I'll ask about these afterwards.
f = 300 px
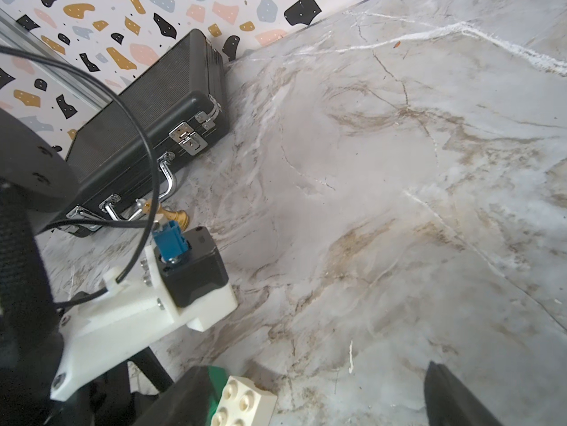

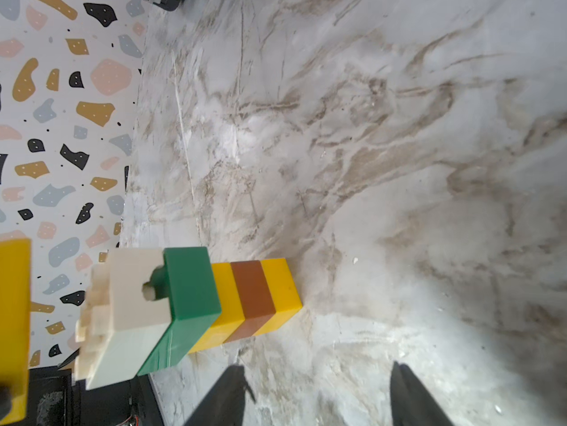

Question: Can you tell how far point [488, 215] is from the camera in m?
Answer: 0.100

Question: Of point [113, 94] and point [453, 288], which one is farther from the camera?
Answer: point [113, 94]

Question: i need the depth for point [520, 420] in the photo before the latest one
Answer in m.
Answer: 0.133

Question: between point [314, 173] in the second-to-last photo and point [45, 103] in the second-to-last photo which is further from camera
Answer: point [45, 103] in the second-to-last photo

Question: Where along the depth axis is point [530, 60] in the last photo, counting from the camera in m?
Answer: 0.092

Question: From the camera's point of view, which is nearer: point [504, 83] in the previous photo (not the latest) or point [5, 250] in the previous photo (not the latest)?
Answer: point [5, 250] in the previous photo (not the latest)

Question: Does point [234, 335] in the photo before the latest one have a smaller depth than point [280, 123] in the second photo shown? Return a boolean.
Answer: False

